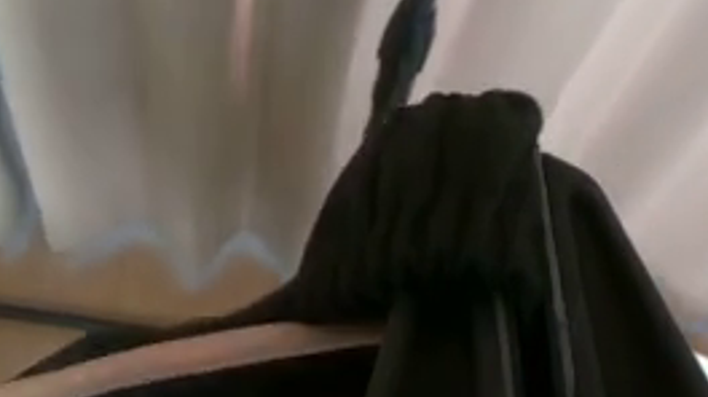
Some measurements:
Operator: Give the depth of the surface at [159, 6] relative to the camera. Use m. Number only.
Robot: 0.935
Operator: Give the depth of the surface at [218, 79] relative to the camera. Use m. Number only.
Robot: 1.014
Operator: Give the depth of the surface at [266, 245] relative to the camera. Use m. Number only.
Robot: 1.295
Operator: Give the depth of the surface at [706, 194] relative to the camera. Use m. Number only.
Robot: 1.017
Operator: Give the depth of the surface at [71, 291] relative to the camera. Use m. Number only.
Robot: 1.219
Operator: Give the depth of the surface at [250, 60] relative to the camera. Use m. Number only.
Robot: 0.974
